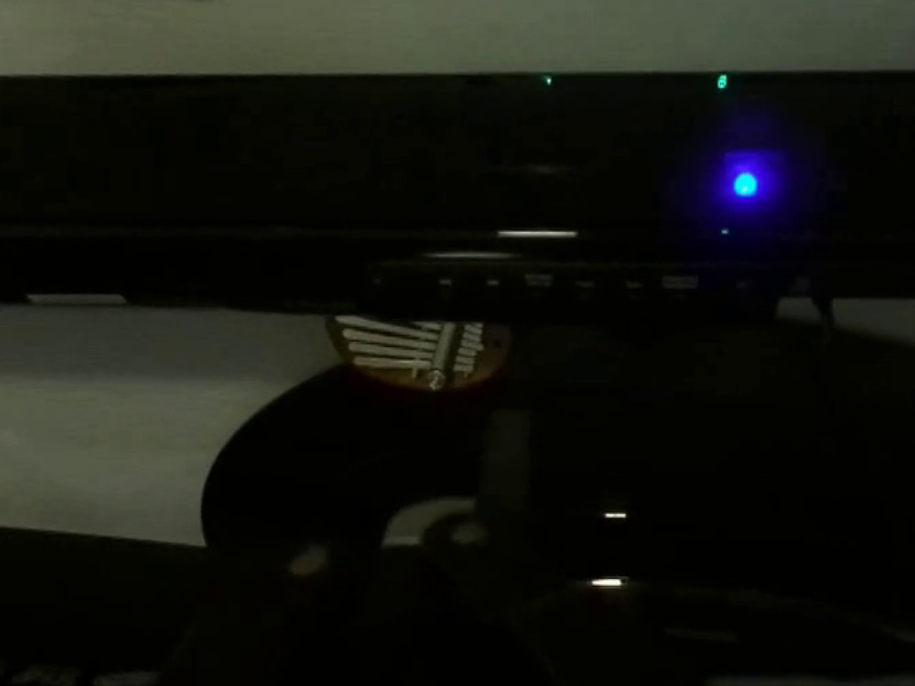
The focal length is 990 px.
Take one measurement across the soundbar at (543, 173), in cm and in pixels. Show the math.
Physical size ≈ 7.3 cm
Opposite edges: (543, 75), (544, 317)
Apparent size = √((544 − 543)² + (317 − 75)²) = 242 px
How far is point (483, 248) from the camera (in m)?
0.276
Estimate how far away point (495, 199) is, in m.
0.279
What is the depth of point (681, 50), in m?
0.321
